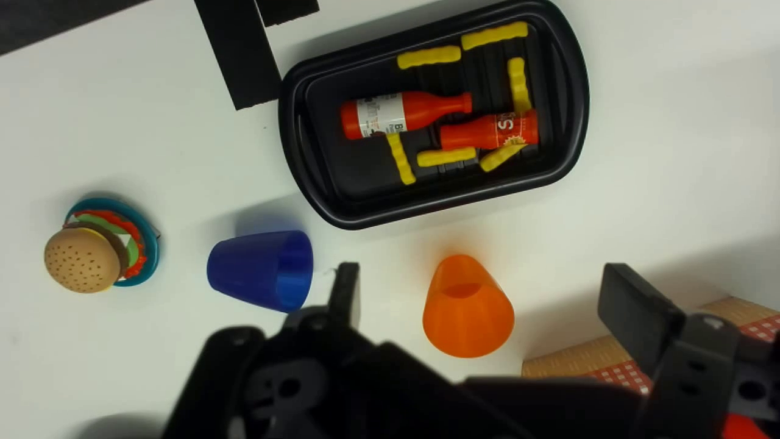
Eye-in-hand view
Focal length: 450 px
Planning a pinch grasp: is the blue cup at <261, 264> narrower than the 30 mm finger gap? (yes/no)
no
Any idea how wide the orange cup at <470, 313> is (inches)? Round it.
approximately 3 in
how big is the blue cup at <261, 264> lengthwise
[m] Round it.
approximately 0.10 m
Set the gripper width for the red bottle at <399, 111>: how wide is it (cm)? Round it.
approximately 3 cm
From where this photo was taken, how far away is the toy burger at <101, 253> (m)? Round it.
approximately 0.40 m
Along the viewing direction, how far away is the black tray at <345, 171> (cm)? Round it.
approximately 42 cm
